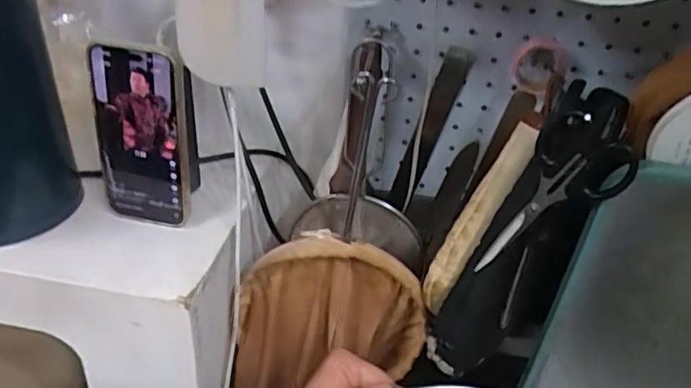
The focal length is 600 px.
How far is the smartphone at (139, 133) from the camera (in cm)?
50.5
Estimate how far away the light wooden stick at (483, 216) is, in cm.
51.2
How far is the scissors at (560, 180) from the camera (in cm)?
43.4
